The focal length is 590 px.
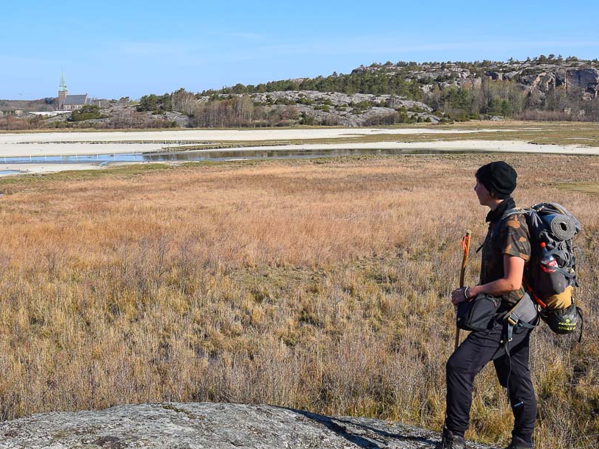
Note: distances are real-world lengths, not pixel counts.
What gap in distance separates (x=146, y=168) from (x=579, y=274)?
38.2m

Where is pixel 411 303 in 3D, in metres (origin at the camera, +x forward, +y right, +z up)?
(10.94, 2.11, -1.50)

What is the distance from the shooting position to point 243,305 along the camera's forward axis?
11.2 metres

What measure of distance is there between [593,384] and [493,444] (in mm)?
2491

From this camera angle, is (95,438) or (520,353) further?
(520,353)

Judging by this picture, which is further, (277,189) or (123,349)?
(277,189)

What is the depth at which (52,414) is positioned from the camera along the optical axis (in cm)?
362

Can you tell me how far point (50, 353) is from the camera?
8.54 meters

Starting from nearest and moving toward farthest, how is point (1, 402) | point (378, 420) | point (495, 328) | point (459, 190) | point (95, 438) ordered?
point (95, 438)
point (495, 328)
point (378, 420)
point (1, 402)
point (459, 190)

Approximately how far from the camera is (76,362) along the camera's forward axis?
7.65 m

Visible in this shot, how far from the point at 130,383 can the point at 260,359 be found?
187 cm

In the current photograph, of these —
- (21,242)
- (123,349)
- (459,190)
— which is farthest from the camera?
(459,190)

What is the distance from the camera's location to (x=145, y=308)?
11.0 meters

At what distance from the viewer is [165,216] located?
21.5m

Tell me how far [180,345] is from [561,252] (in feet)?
20.4

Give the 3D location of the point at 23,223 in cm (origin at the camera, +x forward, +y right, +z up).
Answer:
(2106, -951, 5)

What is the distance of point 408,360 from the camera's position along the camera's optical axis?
7.56 meters

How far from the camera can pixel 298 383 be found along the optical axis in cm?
705

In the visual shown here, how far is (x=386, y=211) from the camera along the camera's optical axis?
22.0m

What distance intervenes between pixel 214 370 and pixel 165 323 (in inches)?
118

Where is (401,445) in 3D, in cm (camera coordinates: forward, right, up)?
(409, 72, -156)

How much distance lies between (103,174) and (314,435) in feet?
132

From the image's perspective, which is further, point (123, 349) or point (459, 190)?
point (459, 190)
